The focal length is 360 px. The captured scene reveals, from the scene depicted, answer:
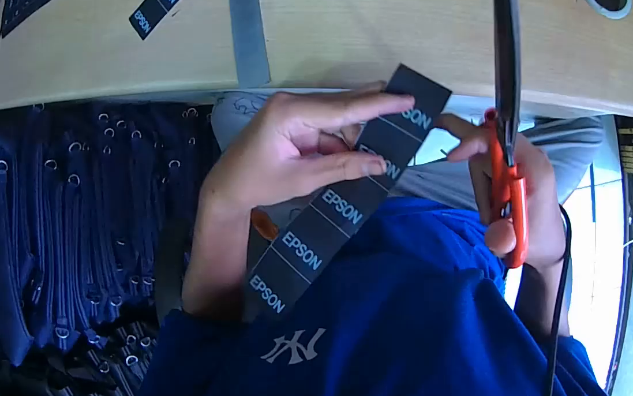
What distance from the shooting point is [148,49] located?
0.988ft

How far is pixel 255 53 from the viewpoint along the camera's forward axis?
0.280 m

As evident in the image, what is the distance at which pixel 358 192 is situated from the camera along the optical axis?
23.8 cm

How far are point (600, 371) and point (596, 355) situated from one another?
0.343ft

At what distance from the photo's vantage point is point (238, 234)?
11.32 inches

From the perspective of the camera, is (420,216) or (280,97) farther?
(420,216)

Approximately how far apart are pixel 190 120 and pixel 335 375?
787mm

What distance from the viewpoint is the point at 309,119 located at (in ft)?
0.700

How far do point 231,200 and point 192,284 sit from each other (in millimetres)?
134

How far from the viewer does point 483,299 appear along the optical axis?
311 millimetres

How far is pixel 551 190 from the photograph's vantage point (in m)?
0.199

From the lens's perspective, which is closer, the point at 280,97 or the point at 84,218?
the point at 280,97

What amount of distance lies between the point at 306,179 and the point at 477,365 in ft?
0.595

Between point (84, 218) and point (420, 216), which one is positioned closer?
point (420, 216)

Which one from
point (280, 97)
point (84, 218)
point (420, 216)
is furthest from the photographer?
point (84, 218)

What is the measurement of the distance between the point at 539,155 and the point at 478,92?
0.268 ft

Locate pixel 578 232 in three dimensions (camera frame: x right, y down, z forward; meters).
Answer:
(0.826, 0.129, 0.901)

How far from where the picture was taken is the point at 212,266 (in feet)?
0.991

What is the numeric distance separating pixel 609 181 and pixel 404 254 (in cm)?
93.2

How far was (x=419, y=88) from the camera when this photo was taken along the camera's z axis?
0.206 m

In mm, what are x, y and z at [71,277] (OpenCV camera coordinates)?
(-447, 152, 520)

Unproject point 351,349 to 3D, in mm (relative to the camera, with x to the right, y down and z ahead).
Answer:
(23, 107, 234)

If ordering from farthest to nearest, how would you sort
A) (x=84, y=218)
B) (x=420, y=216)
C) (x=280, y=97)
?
1. (x=84, y=218)
2. (x=420, y=216)
3. (x=280, y=97)
